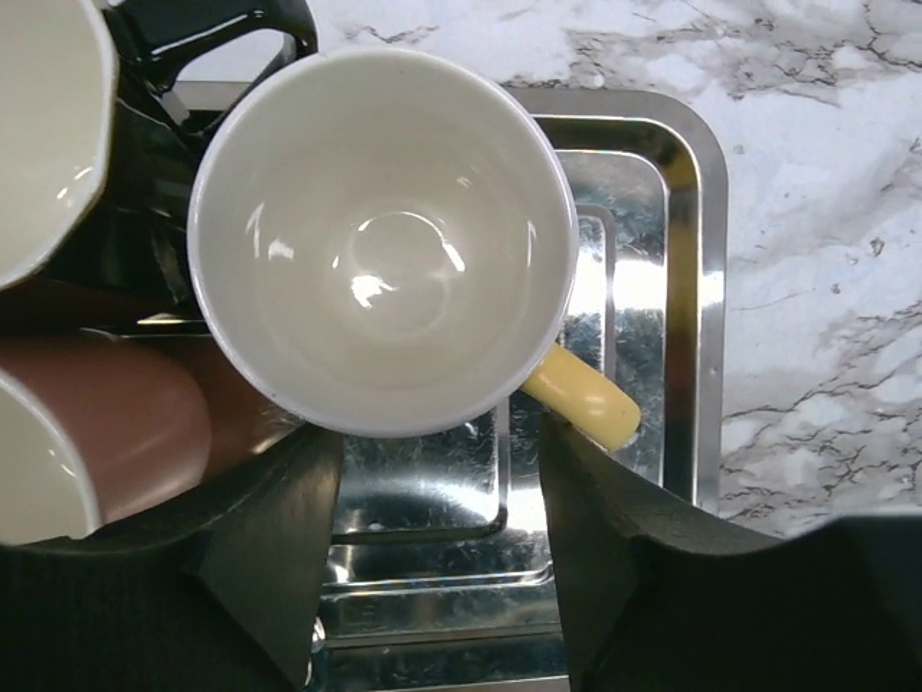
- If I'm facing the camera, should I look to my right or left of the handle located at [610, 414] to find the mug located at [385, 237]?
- right
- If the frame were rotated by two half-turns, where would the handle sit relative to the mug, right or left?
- right
